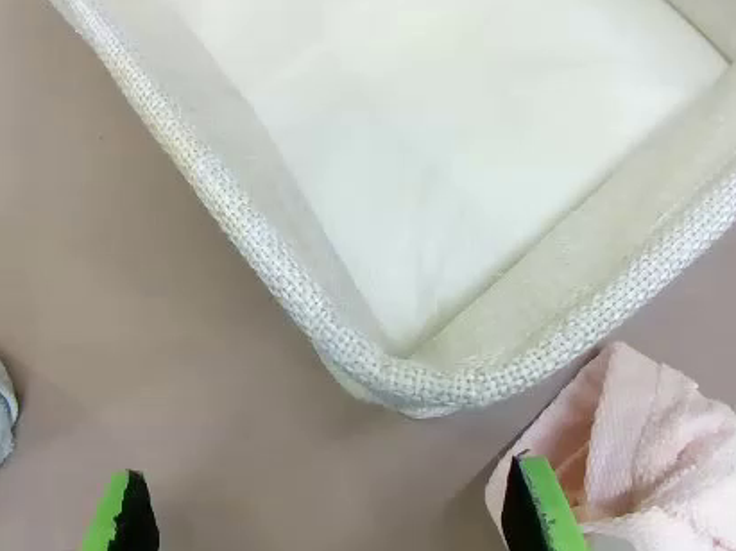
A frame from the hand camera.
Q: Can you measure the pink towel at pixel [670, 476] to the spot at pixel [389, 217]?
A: 13.7 cm
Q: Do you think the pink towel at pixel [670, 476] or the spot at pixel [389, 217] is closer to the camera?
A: The pink towel at pixel [670, 476]
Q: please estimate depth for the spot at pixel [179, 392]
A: 24.6 cm
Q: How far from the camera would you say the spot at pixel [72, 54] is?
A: 27.3 cm
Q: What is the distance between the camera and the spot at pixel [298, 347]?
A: 24.6 cm
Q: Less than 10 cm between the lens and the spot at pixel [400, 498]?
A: Nope
